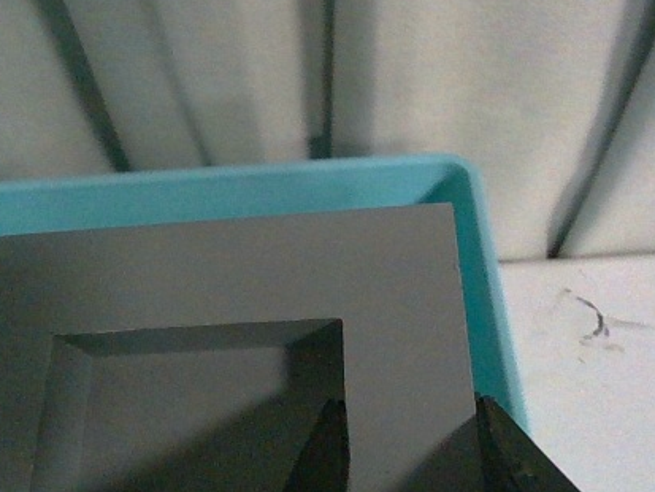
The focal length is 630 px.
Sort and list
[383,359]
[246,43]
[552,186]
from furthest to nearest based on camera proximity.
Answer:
[552,186], [246,43], [383,359]

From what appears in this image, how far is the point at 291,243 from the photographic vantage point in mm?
106

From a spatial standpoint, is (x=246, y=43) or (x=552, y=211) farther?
(x=552, y=211)

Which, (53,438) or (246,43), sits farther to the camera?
(246,43)

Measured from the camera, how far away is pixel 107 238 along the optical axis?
11.2 centimetres

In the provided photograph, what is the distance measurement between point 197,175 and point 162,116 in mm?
26

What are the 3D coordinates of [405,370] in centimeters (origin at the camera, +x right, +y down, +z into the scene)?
(1.2, 1.9, 9.4)

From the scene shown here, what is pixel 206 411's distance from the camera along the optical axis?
0.11 metres

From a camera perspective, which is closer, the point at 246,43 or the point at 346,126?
the point at 246,43

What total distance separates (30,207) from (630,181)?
0.25 m

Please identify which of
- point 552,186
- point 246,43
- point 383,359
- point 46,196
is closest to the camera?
point 383,359

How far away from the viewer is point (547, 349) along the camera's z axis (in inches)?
11.50

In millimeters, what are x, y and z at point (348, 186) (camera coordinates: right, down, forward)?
(8, -22, 235)

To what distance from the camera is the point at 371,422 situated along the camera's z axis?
91 millimetres

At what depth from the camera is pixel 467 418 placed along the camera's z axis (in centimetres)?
9.0

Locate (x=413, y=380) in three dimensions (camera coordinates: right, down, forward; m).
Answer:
(0.013, 0.020, 0.093)

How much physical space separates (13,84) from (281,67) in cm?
9.5

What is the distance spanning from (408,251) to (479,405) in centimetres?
2.7

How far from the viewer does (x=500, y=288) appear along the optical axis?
195mm

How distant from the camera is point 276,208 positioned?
240 mm

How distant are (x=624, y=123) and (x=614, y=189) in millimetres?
38

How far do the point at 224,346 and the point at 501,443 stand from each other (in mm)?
51

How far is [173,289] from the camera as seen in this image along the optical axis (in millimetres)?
105
